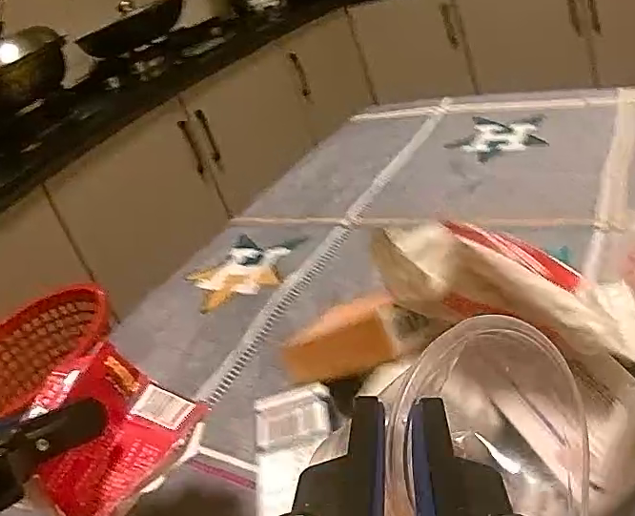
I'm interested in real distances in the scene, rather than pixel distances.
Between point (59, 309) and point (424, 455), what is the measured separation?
1.767 ft

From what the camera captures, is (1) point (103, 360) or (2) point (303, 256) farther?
(2) point (303, 256)

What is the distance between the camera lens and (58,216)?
100.6 centimetres

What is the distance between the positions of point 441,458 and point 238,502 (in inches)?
8.16

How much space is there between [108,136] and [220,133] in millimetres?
318

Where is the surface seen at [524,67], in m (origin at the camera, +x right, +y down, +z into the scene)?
(0.586, -0.554, 1.544)

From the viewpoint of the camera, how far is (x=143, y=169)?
1.17m

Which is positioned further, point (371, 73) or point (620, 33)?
point (371, 73)

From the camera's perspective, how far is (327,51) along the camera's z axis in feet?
5.44

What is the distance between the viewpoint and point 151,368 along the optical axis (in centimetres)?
39.6

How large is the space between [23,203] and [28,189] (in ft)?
0.09

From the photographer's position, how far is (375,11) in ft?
5.54

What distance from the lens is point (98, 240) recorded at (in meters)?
1.08

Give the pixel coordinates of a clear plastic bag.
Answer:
(493, 423)

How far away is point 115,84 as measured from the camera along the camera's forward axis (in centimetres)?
124.8

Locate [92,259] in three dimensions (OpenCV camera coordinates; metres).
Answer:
(-0.436, 0.003, 1.070)

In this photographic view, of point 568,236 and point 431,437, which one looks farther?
point 568,236

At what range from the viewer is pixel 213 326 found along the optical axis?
417 mm
